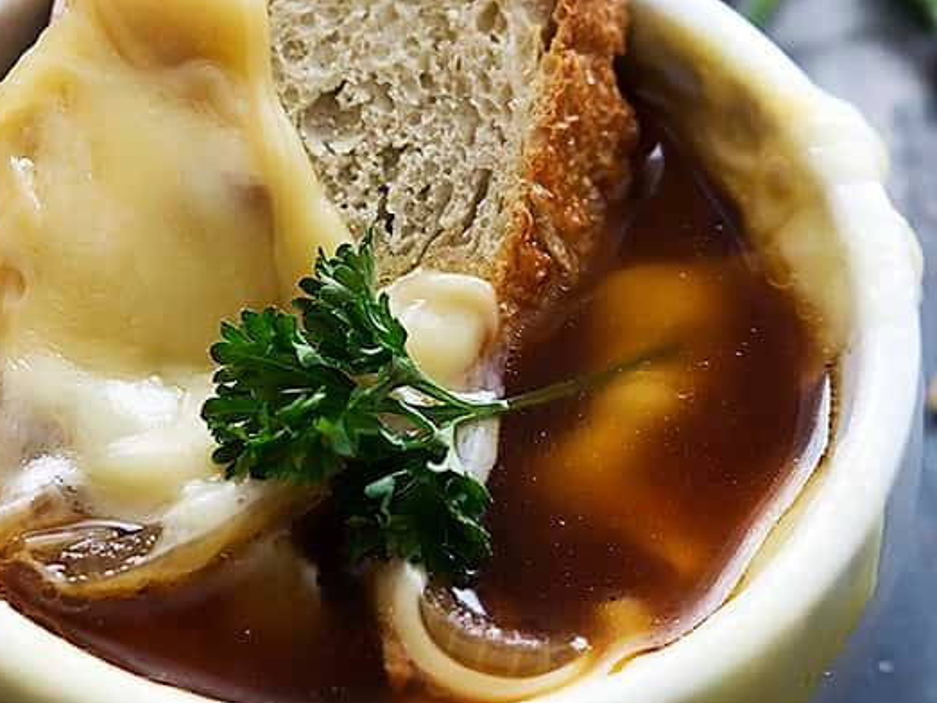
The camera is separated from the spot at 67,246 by 15.1 inches.
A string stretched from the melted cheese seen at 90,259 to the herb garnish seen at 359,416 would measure 1.3 inches.
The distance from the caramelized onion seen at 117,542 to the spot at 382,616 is 1.1 inches.
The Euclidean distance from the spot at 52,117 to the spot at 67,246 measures 0.6 inches.
